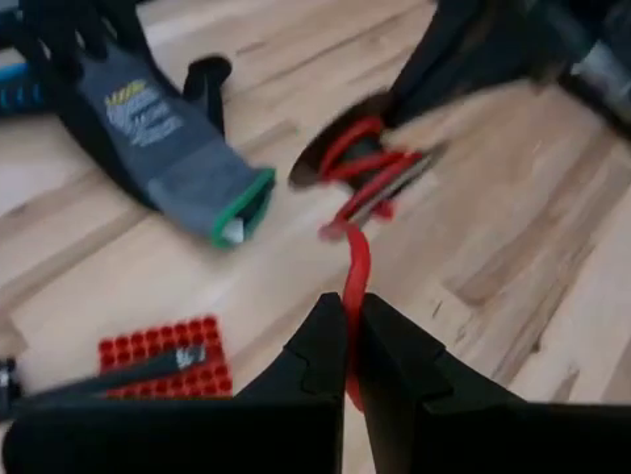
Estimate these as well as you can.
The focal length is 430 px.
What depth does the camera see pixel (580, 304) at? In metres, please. 0.324 metres.
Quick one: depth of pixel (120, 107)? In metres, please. 0.287 metres.
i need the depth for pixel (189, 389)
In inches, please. 8.6 inches.
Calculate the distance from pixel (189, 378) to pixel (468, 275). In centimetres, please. 20.6 centimetres.
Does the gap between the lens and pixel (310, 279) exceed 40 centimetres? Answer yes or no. No.
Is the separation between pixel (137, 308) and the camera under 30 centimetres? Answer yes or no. Yes.
